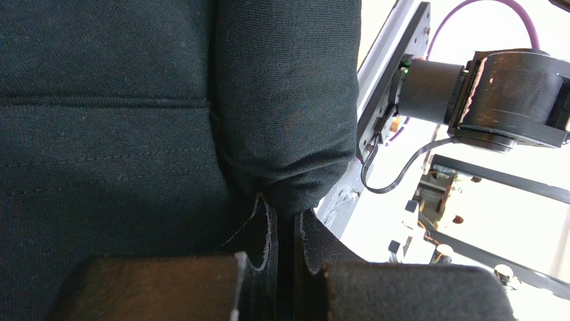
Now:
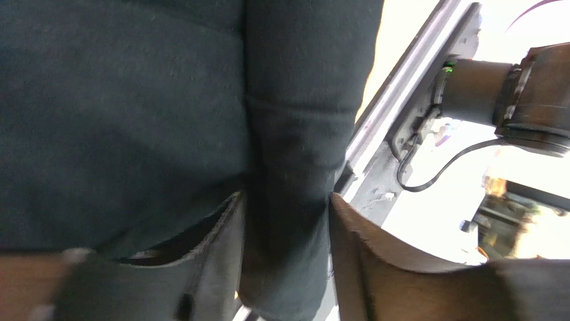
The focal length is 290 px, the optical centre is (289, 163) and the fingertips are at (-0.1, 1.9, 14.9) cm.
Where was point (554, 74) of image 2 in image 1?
[500, 78]
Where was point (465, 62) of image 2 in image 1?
[418, 62]
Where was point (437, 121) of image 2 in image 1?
[392, 119]
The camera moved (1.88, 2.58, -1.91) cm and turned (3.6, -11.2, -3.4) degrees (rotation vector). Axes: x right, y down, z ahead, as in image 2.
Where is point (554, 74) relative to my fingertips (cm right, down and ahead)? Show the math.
In image 1: (500, 78)
Lens distortion: small
Corrected for the turn = (500, 78) rotated by (-3.6, 11.2, 3.4) degrees = (603, 100)
Parallax in x = 603 - 554 = 49 px
Pixels from centre = 603 - 289 = 314 px
Depth = (focal length * move right - pixels from centre * move ahead) / parallax = (290 * 1.88 - 314 * (-1.91)) / 49 = (545.2 - (-599.74)) / 49 = 1144.94 / 49 = 23.4 cm
Right of the camera ≈ 21.7 cm
Down from the camera ≈ -7.2 cm
From the fingertips = (right, down, depth) - fingertips = (21.7, -7.2, 23.4) - (-0.1, 1.9, 14.9) = (21.8, -9.1, 8.5) cm
Between the fingers? no
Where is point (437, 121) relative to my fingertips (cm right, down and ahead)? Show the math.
In image 1: (392, 119)
Lens distortion: small
Corrected for the turn = (392, 119) rotated by (-3.6, 11.2, 3.4) degrees = (463, 143)
Parallax in x = 463 - 437 = 26 px
Pixels from centre = 463 - 289 = 174 px
Depth = (focal length * move right - pixels from centre * move ahead) / parallax = (290 * 1.88 - 174 * (-1.91)) / 26 = (545.2 - (-332.34)) / 26 = 877.54 / 26 = 33.8 cm
Right of the camera ≈ 17.5 cm
Down from the camera ≈ -4.9 cm
From the fingertips = (right, down, depth) - fingertips = (17.5, -4.9, 33.8) - (-0.1, 1.9, 14.9) = (17.6, -6.8, 18.9) cm
Between the fingers? no
